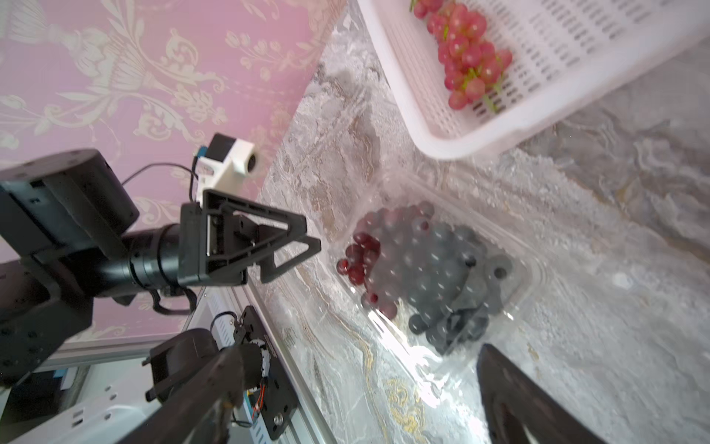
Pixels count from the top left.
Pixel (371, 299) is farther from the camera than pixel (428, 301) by 3.3 cm.
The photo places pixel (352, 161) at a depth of 38.9 cm.
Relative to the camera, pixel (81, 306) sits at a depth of 20.4 cm.
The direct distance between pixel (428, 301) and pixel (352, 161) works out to 24.1 cm.
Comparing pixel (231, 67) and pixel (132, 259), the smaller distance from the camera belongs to pixel (132, 259).
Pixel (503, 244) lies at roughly 23.7 cm from the camera.
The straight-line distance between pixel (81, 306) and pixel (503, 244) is 37.0 cm.
